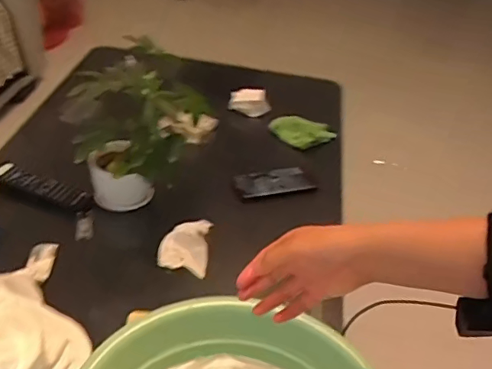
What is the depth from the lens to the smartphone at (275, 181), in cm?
106.6
